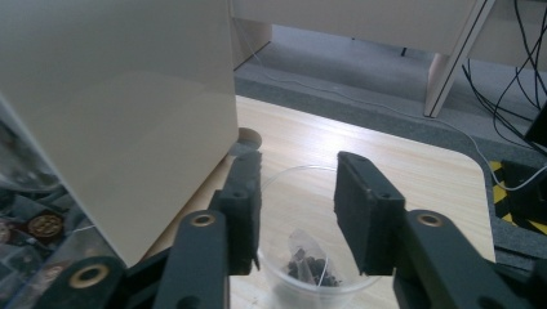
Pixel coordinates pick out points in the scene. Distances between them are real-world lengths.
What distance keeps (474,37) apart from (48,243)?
151.3 cm

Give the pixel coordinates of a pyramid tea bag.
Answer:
(310, 256)

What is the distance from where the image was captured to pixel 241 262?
0.260 feet

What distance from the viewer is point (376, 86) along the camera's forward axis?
1.684m

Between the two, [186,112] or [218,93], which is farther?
[218,93]

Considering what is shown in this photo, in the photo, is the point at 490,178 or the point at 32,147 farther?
the point at 490,178

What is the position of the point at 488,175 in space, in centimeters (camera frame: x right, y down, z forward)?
(91.1, 9.1, 117.7)

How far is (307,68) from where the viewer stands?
183.4cm

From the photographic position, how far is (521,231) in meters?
0.980

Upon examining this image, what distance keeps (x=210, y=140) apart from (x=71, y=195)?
0.383 ft

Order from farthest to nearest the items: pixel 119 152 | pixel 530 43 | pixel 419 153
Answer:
pixel 530 43 → pixel 419 153 → pixel 119 152

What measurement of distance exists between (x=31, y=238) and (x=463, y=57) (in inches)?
60.80

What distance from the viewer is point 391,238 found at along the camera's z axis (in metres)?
0.075

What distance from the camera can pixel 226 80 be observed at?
0.752ft

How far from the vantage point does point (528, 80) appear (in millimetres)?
1694

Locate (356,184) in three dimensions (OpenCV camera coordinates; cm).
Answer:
(2.5, 0.9, 8.4)

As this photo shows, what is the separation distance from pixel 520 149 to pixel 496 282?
167.9 cm

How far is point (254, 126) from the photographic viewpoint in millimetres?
336
